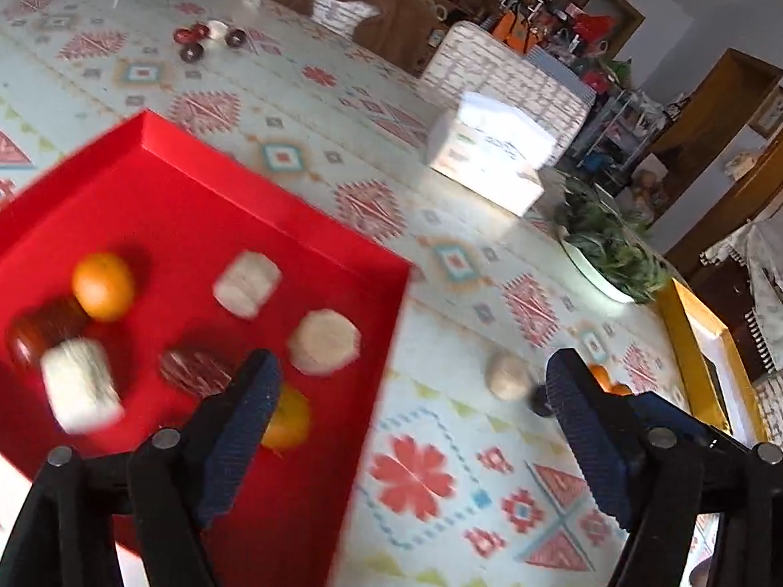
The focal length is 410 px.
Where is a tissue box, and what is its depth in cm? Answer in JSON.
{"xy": [481, 161], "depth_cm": 45.7}
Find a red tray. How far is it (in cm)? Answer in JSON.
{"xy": [147, 192], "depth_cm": 23.6}
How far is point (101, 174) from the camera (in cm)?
21.9
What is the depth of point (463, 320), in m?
0.33
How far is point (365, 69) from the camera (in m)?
0.60
